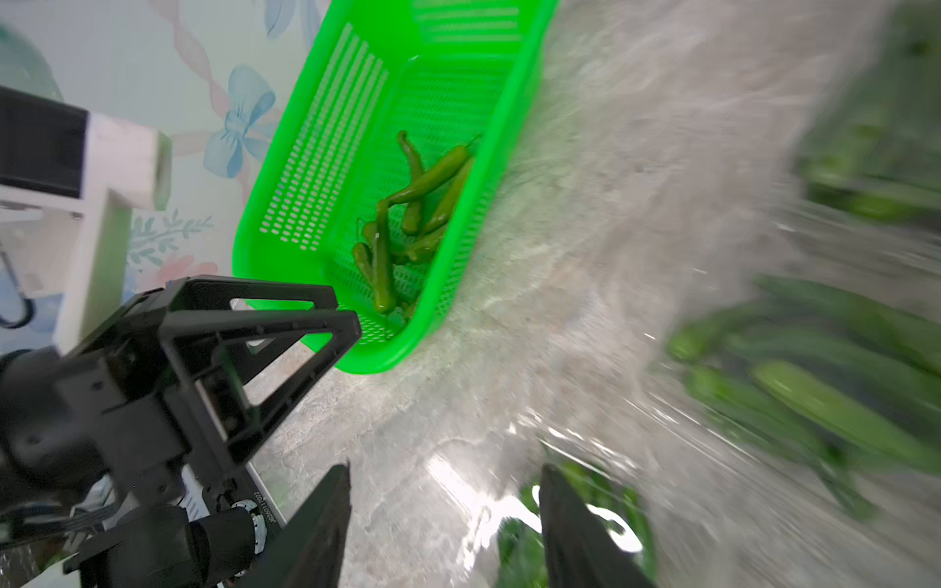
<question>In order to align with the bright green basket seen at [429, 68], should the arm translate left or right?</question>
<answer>Left, judging by the image.</answer>
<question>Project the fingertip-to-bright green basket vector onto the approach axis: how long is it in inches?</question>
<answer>Looks like 16.8 inches.</answer>
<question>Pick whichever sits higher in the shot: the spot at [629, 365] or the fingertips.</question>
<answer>In the shot, the spot at [629, 365] appears higher than the fingertips.</answer>
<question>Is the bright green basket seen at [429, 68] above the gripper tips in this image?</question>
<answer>Yes.</answer>
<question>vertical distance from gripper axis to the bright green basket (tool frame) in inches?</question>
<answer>Shift 5.5 inches up to line up.</answer>
